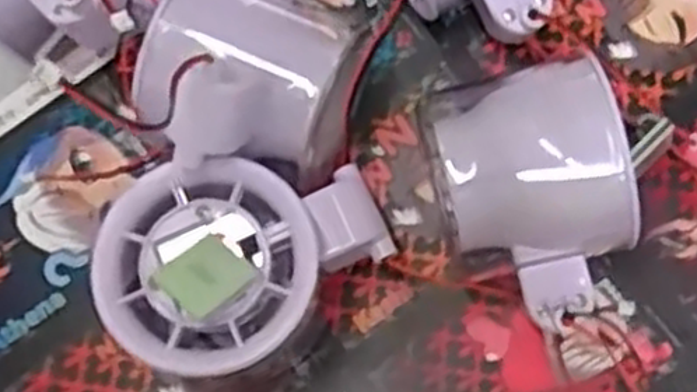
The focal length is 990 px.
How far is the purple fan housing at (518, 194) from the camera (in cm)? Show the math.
Endpoints: (482, 83), (555, 333)
Physical size ≈ 7.8 cm
Apparent size = √((555 - 482)² + (333 - 83)²) = 260 px
Distance = focal length × physical size / apparent size = 990 × 7.8 / 260 = 29.7 cm
